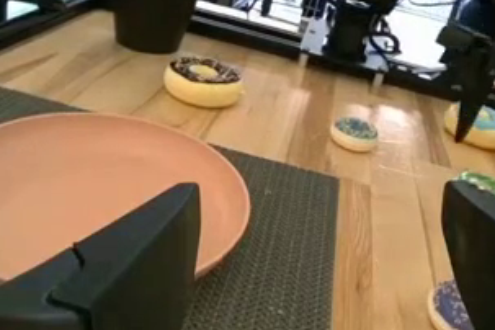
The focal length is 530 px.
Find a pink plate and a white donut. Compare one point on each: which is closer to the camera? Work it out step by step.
Pink plate: pixel (40, 178), depth ≈ 36.2 cm
White donut: pixel (203, 80), depth ≈ 54.0 cm
Compare the depths: 36.2 < 54.0
Closer: pink plate
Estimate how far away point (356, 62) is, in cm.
74.2
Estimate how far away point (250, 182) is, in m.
0.43
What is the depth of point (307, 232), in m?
0.39
